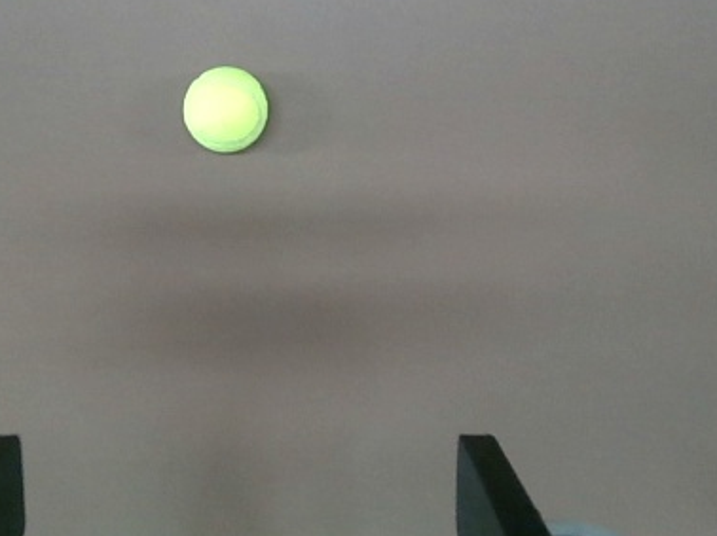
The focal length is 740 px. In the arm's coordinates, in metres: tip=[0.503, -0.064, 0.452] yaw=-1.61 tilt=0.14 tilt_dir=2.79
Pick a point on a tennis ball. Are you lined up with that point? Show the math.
Tennis ball: pixel (226, 108)
Going straight down, the gripper lands at: (299, 122)
Offset right in the picture ≈ -0.053 m
Offset up in the picture ≈ 0.020 m
Picture right, in the arm's axes = (cos(yaw), sin(yaw)) = (cos(-1.61), sin(-1.61)) = (-0.039, -0.999)
Picture up, in the arm's axes = (-sin(yaw), cos(yaw)) = (0.999, -0.039)
Move = offset right × picture right + offset up × picture up = -0.053 × (-0.039, -0.999) + 0.020 × (0.999, -0.039) = (0.022, 0.052) m
Goal = tip + move = (0.503, -0.064) + (0.022, 0.052) = (0.525, -0.012) m
Distance to move = √(0.022² + 0.052²) = 0.056 m
Lined up (within 0.02 m)? 0.056 ≥ 0.02, so no
